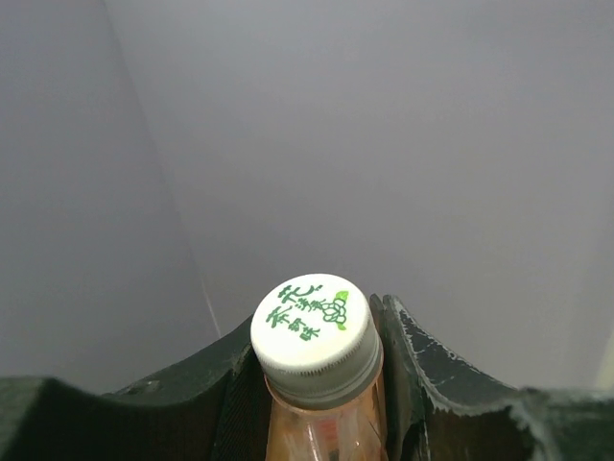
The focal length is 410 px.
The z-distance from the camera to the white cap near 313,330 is 3.8 inches.
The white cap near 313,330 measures 1.1 inches across.
